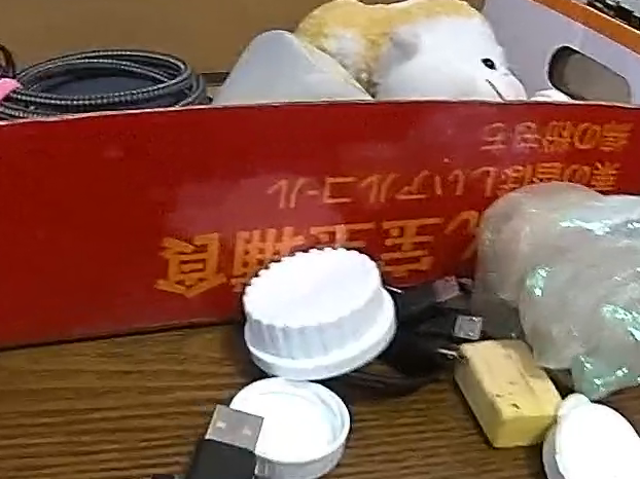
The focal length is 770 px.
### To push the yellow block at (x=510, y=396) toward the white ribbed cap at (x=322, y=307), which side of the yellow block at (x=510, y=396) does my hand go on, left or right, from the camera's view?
Right

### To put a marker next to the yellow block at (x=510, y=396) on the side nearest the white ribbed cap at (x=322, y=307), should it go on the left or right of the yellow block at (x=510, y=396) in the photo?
Left

